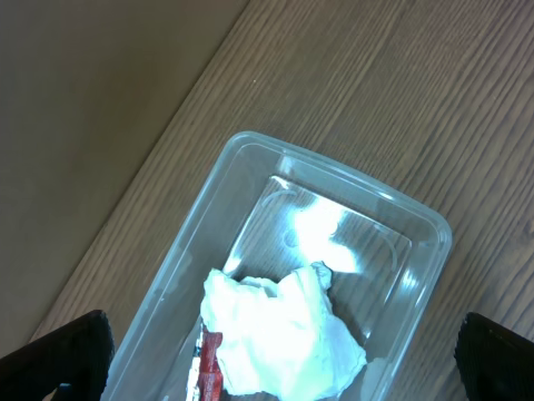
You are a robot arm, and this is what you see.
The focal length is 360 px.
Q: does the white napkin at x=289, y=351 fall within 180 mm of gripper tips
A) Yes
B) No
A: B
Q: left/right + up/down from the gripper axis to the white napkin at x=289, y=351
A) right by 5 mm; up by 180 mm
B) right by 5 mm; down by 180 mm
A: B
